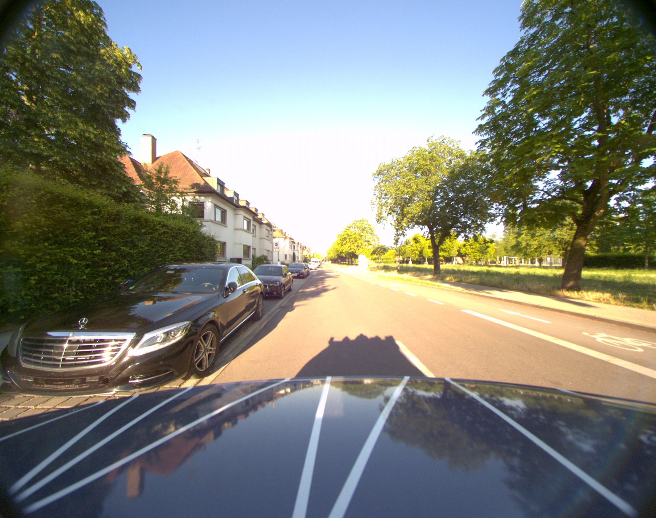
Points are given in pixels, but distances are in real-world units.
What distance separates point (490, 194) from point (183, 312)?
1380 cm

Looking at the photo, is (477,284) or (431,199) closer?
(477,284)

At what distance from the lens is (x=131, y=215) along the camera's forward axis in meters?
6.91

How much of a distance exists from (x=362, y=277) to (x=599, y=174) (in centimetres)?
1757

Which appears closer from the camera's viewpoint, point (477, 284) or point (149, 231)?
point (149, 231)

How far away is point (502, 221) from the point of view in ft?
29.4

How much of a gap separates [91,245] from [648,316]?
45.9 feet

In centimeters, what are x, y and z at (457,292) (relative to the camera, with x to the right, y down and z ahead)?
(584, 142, 1048)

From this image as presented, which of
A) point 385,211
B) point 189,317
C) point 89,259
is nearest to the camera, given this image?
point 189,317

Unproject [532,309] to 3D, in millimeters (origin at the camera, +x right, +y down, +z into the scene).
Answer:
(6036, 1427, 6839)

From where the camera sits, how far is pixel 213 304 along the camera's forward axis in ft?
12.1

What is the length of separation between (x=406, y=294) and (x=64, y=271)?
11262 millimetres

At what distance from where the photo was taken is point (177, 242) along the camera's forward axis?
902 centimetres

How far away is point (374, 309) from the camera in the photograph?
7.84m

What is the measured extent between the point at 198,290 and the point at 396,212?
52.1ft

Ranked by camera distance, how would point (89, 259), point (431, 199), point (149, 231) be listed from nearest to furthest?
point (89, 259) → point (149, 231) → point (431, 199)

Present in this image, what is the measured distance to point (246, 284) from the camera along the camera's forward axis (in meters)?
5.41

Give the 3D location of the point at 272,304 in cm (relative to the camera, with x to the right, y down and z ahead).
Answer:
(-223, 168, 911)

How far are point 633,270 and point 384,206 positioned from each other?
29820 millimetres

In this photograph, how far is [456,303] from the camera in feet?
27.8

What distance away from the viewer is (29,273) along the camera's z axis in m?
4.50

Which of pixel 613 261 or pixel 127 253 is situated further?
pixel 613 261

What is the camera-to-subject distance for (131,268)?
23.1 feet
